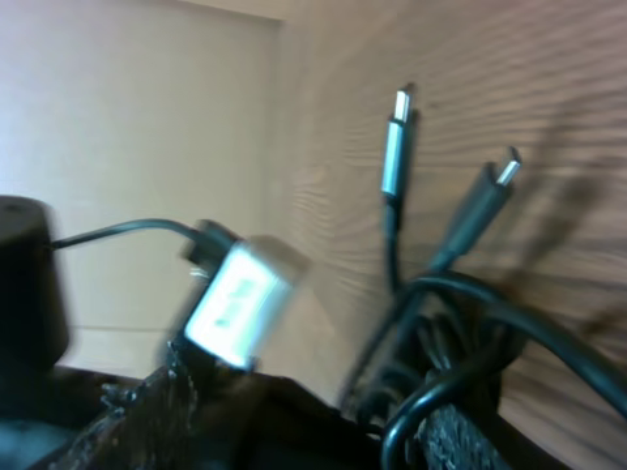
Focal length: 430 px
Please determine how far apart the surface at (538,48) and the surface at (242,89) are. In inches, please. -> roughly 30.2 inches
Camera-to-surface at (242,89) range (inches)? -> roughly 32.8 inches
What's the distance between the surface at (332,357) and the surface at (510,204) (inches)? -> roughly 8.5 inches
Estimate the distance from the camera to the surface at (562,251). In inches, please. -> roughly 4.6 inches
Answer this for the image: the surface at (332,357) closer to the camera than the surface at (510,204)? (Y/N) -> N
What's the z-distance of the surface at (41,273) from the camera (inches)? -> roughly 5.8 inches
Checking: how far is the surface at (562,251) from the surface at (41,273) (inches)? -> roughly 6.6 inches
